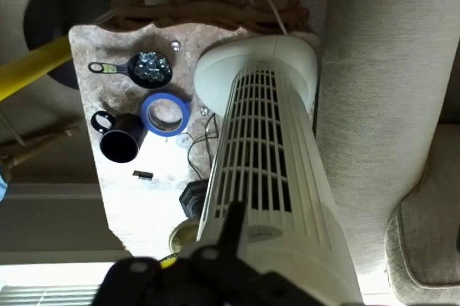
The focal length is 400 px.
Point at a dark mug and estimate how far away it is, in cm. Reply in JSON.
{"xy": [125, 132], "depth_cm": 84.1}
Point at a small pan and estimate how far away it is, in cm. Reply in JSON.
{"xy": [97, 67], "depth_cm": 86.7}
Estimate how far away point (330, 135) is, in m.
0.88
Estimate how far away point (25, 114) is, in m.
1.41
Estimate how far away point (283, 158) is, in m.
0.40
